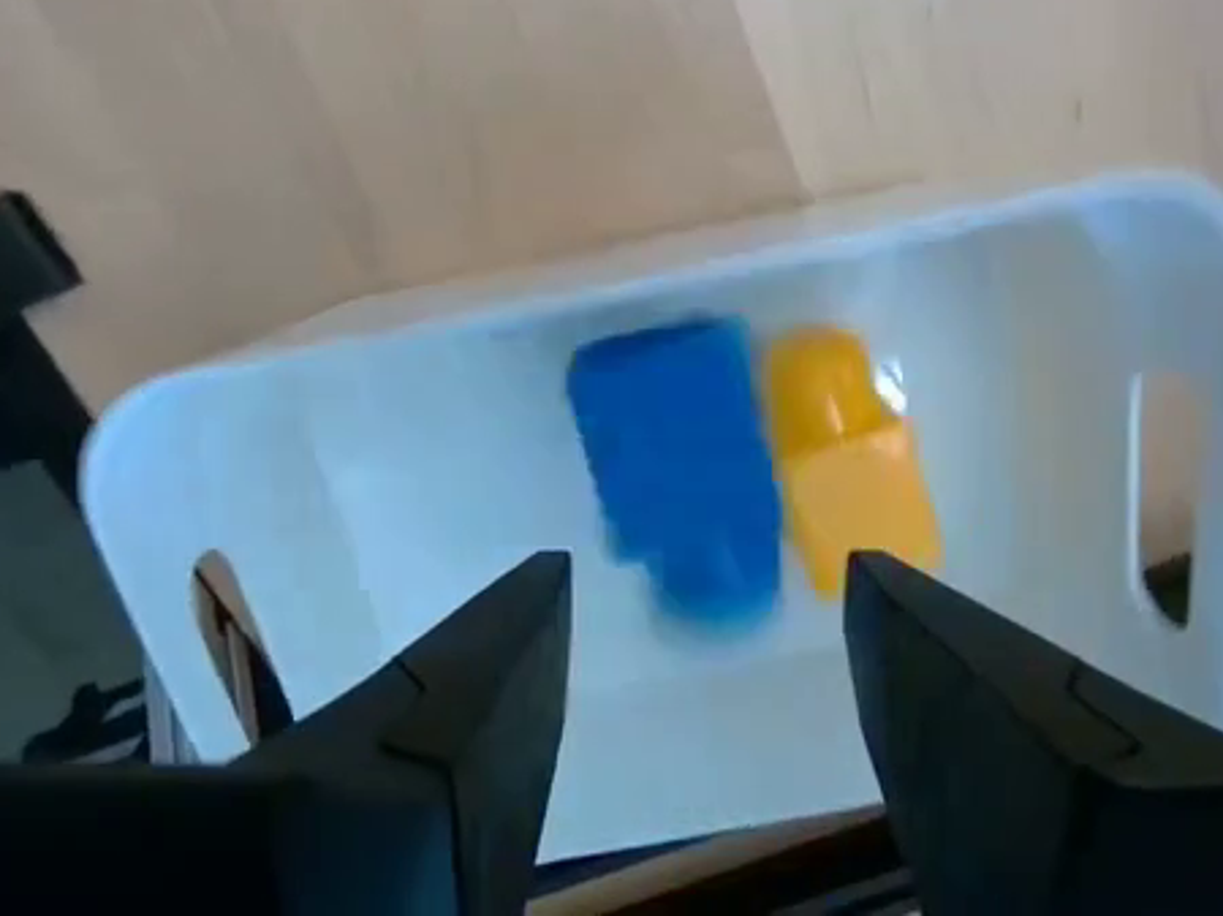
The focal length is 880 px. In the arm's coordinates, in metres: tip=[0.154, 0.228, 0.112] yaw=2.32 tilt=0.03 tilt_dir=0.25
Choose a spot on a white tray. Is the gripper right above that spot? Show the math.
White tray: at (1164, 262)
Going straight down, the gripper lands at: (684, 388)
Gap right in the image ≈ 0.084 m
Gap up in the image ≈ 0.029 m
Image right, in the arm's axes = (cos(yaw), sin(yaw)) = (cos(2.32), sin(2.32)) = (-0.681, 0.732)
Image up, in the arm's axes = (-sin(yaw), cos(yaw)) = (-0.732, -0.681)
Move = gap right × image right + gap up × image up = 0.084 × (-0.681, 0.732) + 0.029 × (-0.732, -0.681) = (-0.078, 0.042) m
Goal = tip + move = (0.154, 0.228) + (-0.078, 0.042) = (0.076, 0.270) m
Distance to move = √((-0.078)² + 0.042²) = 0.089 m
Lined up (within 0.02 m)? 0.089 ≥ 0.02, so no
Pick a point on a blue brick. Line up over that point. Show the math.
Blue brick: at (675, 468)
Going straight down, the gripper lands at: (684, 388)
Gap right in the image ≈ -0.002 m
Gap up in the image ≈ -0.016 m
Image right, in the arm's axes = (cos(yaw), sin(yaw)) = (cos(2.32), sin(2.32)) = (-0.681, 0.732)
Image up, in the arm's axes = (-sin(yaw), cos(yaw)) = (-0.732, -0.681)
Move = gap right × image right + gap up × image up = -0.002 × (-0.681, 0.732) + (-0.016) × (-0.732, -0.681) = (0.013, 0.009) m
Goal = tip + move = (0.154, 0.228) + (0.013, 0.009) = (0.167, 0.237) m
Distance to move = √(0.013² + 0.009²) = 0.016 m
Lined up already (within 0.02 m)? 0.016 < 0.02, so yes
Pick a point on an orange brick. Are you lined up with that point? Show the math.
Orange brick: at (854, 455)
Going straight down, the gripper lands at: (684, 388)
Gap right in the image ≈ 0.040 m
Gap up in the image ≈ -0.023 m
Image right, in the arm's axes = (cos(yaw), sin(yaw)) = (cos(2.32), sin(2.32)) = (-0.681, 0.732)
Image up, in the arm's axes = (-sin(yaw), cos(yaw)) = (-0.732, -0.681)
Move = gap right × image right + gap up × image up = 0.040 × (-0.681, 0.732) + (-0.023) × (-0.732, -0.681) = (-0.010, 0.045) m
Goal = tip + move = (0.154, 0.228) + (-0.010, 0.045) = (0.144, 0.273) m
Distance to move = √((-0.010)² + 0.045²) = 0.046 m
Lined up (within 0.02 m)? 0.046 ≥ 0.02, so no
